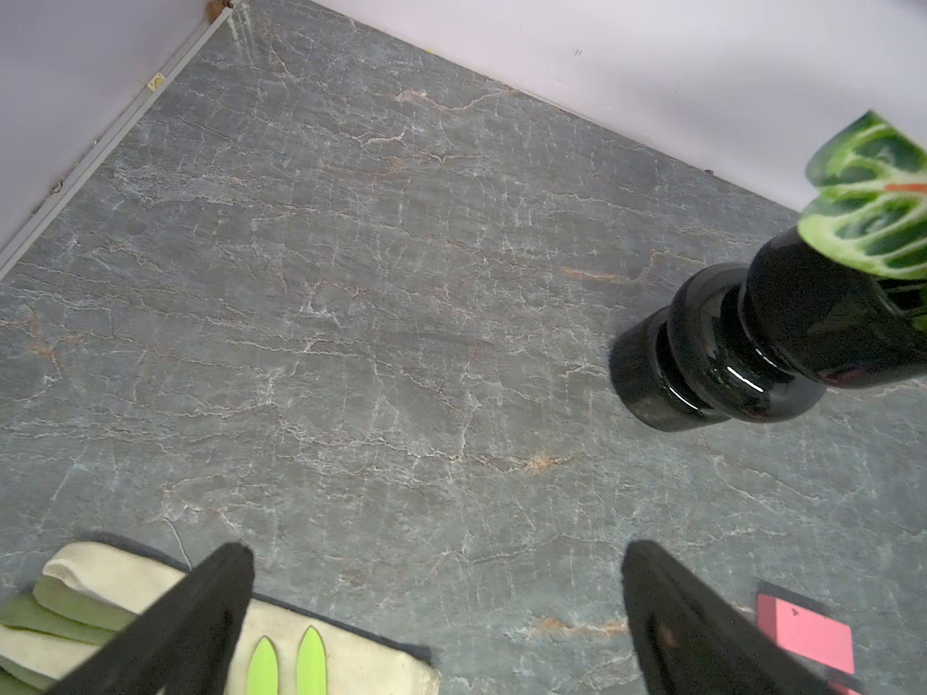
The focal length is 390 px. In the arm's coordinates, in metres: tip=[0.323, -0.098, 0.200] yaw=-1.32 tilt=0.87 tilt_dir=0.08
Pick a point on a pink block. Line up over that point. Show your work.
Pink block: at (813, 635)
Where the gripper would land: (376, 529)
Gap right in the picture ≈ 0.305 m
Gap up in the picture ≈ -0.067 m
Picture right, in the arm's axes = (cos(yaw), sin(yaw)) = (cos(-1.32), sin(-1.32)) = (0.248, -0.969)
Picture up, in the arm's axes = (-sin(yaw), cos(yaw)) = (0.969, 0.248)
Move = gap right * picture right + gap up * picture up = 0.305 * (0.248, -0.969) + (-0.067) * (0.969, 0.248) = (0.011, -0.312) m
New position = tip + move = (0.323, -0.098) + (0.011, -0.312) = (0.334, -0.410) m
Distance to move = sqrt(0.011^2 + (-0.312)^2) = 0.312 m
Lined up to begin with (within 0.02 m)? 0.312 >= 0.02, so no
